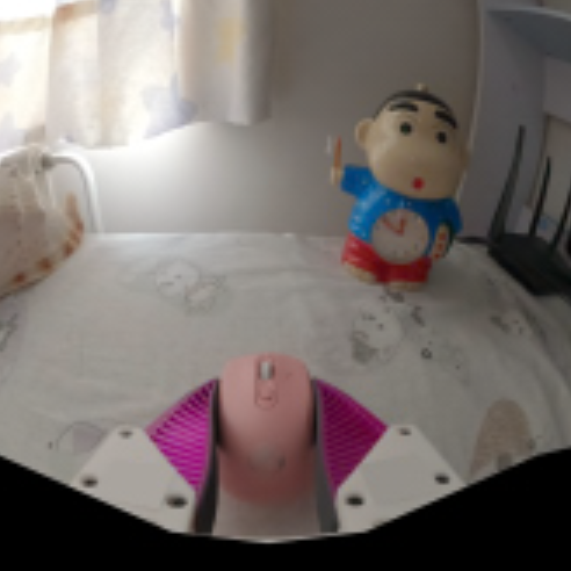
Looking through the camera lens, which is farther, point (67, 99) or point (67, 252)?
point (67, 99)

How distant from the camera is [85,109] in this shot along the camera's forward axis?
14.96 inches

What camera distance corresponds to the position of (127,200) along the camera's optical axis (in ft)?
2.01

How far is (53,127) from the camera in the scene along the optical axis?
1.299 ft

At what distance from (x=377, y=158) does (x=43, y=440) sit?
0.38 metres

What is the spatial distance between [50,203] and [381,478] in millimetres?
443

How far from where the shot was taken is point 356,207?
0.34 metres

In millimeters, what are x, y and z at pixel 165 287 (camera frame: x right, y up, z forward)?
(-128, -3, 308)

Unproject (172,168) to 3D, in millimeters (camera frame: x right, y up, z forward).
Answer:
(-240, 247, 585)

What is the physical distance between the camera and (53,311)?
0.818 feet

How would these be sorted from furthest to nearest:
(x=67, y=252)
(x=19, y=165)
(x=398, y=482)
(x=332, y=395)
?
(x=19, y=165)
(x=67, y=252)
(x=332, y=395)
(x=398, y=482)

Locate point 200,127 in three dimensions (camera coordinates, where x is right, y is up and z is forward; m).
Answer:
(-0.169, 0.318, 0.537)

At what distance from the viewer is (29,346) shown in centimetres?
20.6

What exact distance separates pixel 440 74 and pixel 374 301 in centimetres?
55.9

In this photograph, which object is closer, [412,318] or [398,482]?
[398,482]

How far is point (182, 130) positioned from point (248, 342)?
19.20 inches

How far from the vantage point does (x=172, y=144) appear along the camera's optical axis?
55.2 cm

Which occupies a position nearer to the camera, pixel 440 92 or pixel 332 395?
pixel 332 395

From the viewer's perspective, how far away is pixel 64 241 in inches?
12.83

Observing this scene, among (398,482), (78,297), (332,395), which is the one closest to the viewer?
(398,482)

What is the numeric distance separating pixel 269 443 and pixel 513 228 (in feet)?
2.90

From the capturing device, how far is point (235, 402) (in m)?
0.12

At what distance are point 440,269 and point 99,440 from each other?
44.1 centimetres
